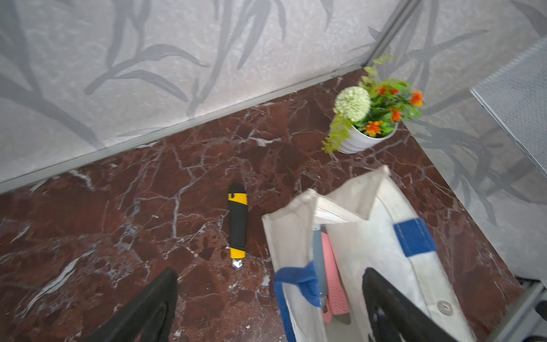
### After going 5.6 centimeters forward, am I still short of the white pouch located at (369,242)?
yes

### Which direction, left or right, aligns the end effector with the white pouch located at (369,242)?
right

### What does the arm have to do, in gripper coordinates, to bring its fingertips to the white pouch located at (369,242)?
right 14.1 centimeters, then down 12.4 centimeters, then forward 14.0 centimeters

